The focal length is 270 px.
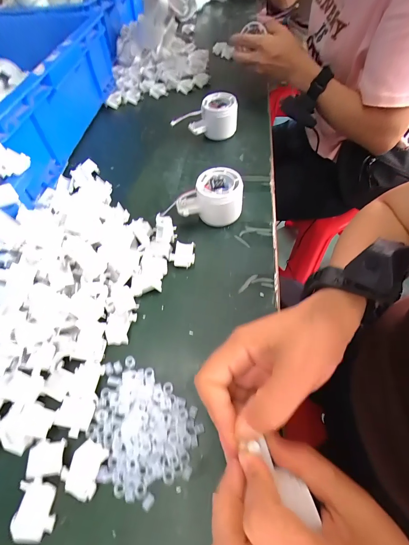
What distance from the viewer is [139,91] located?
0.563 m

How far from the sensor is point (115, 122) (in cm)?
53.1

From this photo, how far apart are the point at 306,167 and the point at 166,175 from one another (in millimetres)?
417

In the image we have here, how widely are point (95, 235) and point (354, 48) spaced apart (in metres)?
0.623

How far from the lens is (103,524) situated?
199 mm

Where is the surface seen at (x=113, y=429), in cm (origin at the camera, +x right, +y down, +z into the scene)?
(-7.8, 13.3, 22.9)

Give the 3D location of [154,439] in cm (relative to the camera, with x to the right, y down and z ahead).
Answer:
(-4.0, 13.4, 21.7)

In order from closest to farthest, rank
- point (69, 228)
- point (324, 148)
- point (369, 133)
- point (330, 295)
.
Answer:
point (330, 295) → point (69, 228) → point (369, 133) → point (324, 148)

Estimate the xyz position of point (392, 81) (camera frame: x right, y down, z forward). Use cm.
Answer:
(30.8, -31.2, 44.0)

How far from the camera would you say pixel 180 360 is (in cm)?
26.7

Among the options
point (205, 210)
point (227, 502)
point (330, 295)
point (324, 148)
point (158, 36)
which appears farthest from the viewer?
point (324, 148)

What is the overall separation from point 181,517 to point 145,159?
1.393ft

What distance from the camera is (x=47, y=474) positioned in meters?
0.211

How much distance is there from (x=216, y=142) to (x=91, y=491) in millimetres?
487

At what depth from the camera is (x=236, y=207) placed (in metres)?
0.330

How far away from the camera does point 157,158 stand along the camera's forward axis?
41.4 cm

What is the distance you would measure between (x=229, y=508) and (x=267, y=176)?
1.275 ft

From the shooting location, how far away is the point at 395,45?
409mm

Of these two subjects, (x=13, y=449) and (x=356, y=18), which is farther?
(x=356, y=18)

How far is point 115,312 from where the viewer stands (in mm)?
287

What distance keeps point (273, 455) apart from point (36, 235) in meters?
0.291

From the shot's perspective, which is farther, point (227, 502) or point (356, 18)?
point (356, 18)

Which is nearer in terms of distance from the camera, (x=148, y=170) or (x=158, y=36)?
(x=148, y=170)
